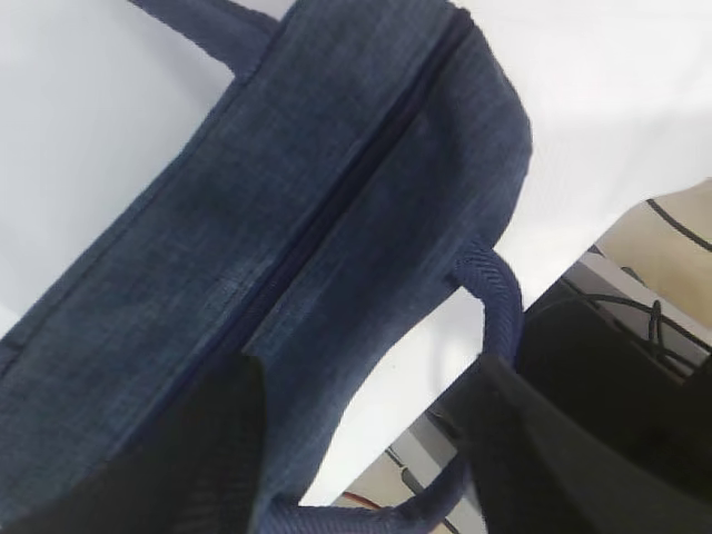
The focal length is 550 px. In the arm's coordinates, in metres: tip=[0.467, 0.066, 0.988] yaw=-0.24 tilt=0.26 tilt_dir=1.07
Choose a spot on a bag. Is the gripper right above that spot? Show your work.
Bag: at (198, 408)
Where the gripper would land: (337, 255)
Error right in the picture ~ -0.031 m
Error up in the picture ~ 0.009 m, after correcting for the viewing angle (in raw pixels, the point is below the landing spot)
Picture right, in the arm's axes = (cos(yaw), sin(yaw)) = (cos(-0.24), sin(-0.24)) = (0.971, -0.238)
Picture up, in the arm's axes = (-sin(yaw), cos(yaw)) = (0.238, 0.971)
Move = error right * picture right + error up * picture up = -0.031 * (0.971, -0.238) + 0.009 * (0.238, 0.971) = (-0.028, 0.016) m
Target = tip + move = (0.467, 0.066) + (-0.028, 0.016) = (0.439, 0.082) m
Length of the move = sqrt((-0.028)**2 + 0.016**2) = 0.032 m
Lined up (within 0.02 m)? 0.032 >= 0.02, so no
